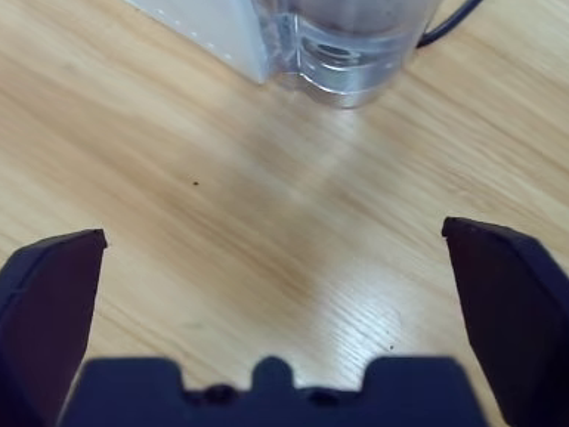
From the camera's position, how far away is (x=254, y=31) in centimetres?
21.5

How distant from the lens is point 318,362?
0.885 ft

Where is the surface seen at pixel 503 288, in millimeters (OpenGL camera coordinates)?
(46, -16, -94)

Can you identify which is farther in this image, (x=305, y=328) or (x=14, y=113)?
(x=14, y=113)

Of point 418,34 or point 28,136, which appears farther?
point 28,136

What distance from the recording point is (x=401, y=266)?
0.890ft

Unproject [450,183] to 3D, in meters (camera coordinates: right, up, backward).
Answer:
(0.100, 0.018, -0.273)

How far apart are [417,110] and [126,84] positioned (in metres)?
0.18

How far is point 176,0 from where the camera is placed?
23.0cm

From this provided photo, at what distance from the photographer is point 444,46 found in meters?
0.28

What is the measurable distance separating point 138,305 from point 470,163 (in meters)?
0.23

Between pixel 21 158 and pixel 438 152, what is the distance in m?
0.27

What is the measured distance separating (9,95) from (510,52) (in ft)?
1.04

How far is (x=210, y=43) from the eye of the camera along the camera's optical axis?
264 mm

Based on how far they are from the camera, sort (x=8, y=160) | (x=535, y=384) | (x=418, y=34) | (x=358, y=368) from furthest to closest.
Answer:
(x=8, y=160), (x=358, y=368), (x=418, y=34), (x=535, y=384)

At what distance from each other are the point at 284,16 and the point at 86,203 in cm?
17.8

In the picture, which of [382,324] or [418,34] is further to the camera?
[382,324]

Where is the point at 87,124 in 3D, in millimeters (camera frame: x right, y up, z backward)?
(-128, 58, -289)

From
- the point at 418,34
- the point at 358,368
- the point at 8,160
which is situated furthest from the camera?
the point at 8,160

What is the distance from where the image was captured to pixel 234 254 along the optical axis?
10.94 inches

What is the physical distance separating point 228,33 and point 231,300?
153 millimetres

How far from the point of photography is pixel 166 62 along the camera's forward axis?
0.29m

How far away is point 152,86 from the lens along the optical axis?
288 mm
